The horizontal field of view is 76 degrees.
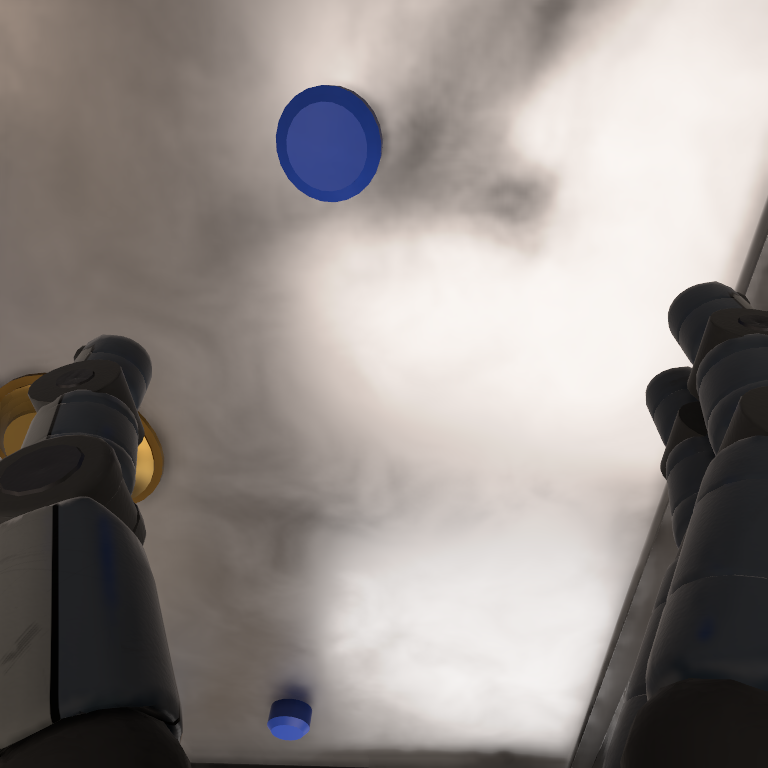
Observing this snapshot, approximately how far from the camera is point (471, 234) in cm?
18.1

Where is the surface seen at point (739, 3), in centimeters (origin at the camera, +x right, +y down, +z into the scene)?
(10.5, -11.2, 14.3)

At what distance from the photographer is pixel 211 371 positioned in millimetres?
216

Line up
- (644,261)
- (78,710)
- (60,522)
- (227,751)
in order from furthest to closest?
(227,751) → (644,261) → (60,522) → (78,710)

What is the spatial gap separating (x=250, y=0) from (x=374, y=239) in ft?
0.263

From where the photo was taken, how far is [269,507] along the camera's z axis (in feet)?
0.852

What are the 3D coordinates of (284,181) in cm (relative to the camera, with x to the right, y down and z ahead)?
(-3.6, -7.2, 17.3)

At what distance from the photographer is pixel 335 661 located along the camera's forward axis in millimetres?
336

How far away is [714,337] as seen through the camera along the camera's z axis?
0.094 m

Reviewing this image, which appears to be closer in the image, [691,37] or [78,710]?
[78,710]

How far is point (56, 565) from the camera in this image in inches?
2.44

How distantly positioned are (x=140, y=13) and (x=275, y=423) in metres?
0.157

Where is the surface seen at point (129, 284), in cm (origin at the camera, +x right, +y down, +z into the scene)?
(-10.3, -4.0, 19.6)

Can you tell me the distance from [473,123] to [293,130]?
2.34 inches

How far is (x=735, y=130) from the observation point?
0.160 metres

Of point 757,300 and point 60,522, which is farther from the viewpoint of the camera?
point 757,300

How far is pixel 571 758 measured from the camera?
401 millimetres

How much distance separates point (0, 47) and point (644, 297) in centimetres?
24.0

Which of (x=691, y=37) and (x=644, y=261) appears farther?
(x=644, y=261)

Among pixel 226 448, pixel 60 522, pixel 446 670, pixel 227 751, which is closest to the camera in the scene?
pixel 60 522

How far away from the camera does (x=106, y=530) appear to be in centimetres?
7.0

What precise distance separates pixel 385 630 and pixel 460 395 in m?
0.185

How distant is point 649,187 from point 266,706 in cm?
41.8
